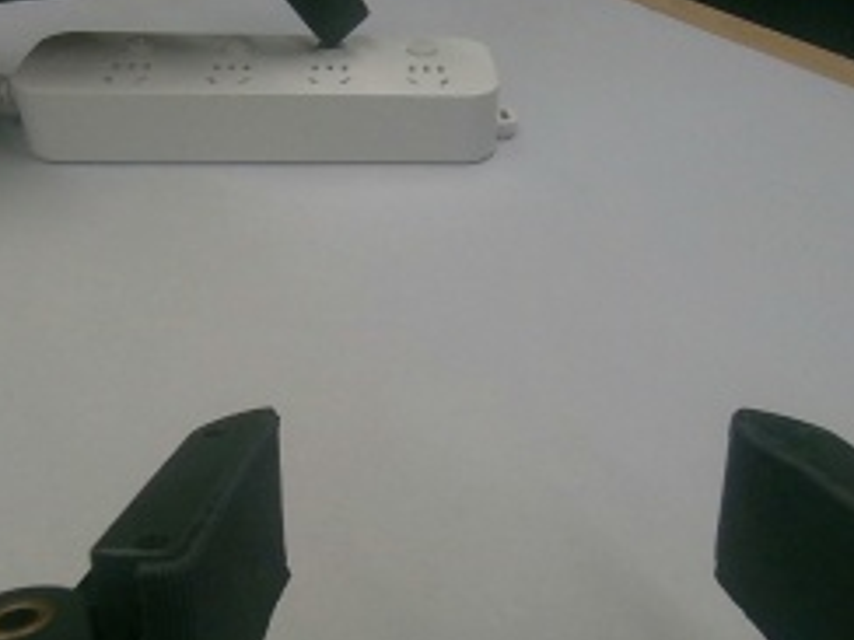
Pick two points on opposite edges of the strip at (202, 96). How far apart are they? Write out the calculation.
Actual size ≈ 19.8 cm
Edges: (12, 95), (498, 99)
Size in the image = √((498 − 12)² + (99 − 95)²) = 486 px
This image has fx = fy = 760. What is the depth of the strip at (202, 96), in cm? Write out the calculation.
Distance from the camera = focal length × actual size ÷ size in the image = 760 × 19.8 ÷ 486 = 31.0 cm
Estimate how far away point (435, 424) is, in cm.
22.2
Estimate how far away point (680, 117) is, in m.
0.39
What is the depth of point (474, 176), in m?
0.33
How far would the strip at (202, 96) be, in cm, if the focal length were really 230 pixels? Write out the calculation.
Distance from the camera = focal length × actual size ÷ size in the image = 230 × 19.8 ÷ 486 = 9.4 cm
